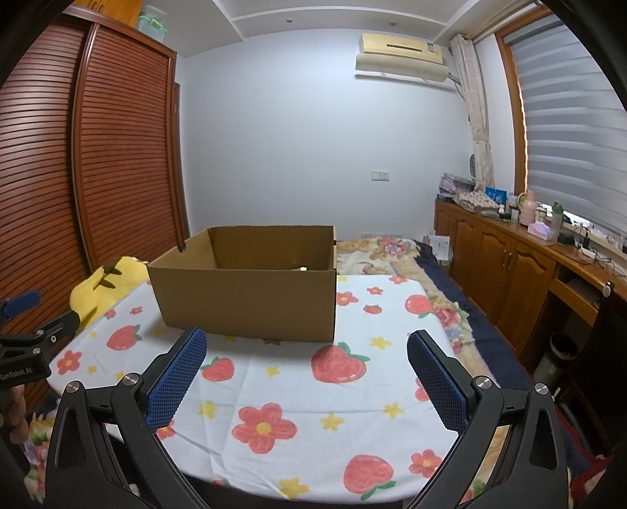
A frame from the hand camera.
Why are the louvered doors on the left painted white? They aren't white; they're reddish brown.
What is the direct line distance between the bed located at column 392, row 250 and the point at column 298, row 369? 1261 mm.
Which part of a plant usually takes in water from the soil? The roots
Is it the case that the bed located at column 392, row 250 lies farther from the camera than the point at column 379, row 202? No.
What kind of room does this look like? It looks like a bedroom in a home.
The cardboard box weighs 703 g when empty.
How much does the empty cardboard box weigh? The empty cardboard box weighs 703 g.
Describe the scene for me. An open cardboard box sits on a white cloth printed with strawberries, flowers and stars, with a soft yellow item beside it. Louvered wooden doors stand on the left, and a wooden counter with small items runs under a window on the right. An air conditioner hangs high on the pale wall, and dark gripper jaws show in the foreground.
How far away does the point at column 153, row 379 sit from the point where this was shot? 63 mm.
